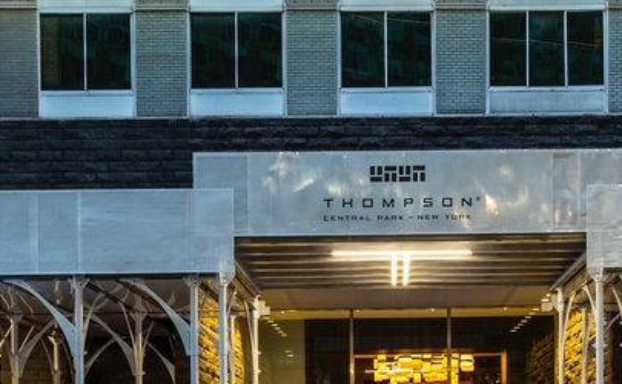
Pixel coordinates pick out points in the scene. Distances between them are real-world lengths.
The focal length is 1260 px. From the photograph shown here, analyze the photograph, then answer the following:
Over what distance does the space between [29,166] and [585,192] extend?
13.2 m

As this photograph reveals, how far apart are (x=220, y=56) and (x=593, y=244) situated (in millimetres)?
11126

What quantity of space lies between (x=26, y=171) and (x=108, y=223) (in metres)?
7.99

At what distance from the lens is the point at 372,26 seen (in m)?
28.6

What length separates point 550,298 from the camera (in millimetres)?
28628

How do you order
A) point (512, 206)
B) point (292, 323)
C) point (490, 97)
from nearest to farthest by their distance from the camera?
point (512, 206), point (490, 97), point (292, 323)

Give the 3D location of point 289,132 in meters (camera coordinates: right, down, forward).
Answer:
(-0.47, -1.31, 28.37)

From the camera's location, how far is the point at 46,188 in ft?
93.8

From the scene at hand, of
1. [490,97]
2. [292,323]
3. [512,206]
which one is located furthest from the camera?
[292,323]

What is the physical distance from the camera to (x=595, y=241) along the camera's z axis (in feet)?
68.4

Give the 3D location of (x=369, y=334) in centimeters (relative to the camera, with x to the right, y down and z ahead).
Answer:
(154, 375, 3312)

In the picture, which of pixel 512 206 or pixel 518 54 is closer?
pixel 512 206

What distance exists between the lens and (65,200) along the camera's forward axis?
21.3 m

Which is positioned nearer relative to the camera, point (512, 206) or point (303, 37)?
point (512, 206)

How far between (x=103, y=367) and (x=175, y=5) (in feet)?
30.7

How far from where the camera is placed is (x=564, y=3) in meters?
28.4

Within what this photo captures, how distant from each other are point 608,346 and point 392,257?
9.12m

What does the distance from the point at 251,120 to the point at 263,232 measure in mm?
7216

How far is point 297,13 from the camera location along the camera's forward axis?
28746 millimetres

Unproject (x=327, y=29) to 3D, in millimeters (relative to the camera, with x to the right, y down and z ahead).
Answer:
(393, -3629, 28629)

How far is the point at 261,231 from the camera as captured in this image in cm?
2156

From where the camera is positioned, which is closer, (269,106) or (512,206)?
(512,206)

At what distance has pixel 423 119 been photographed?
92.5ft
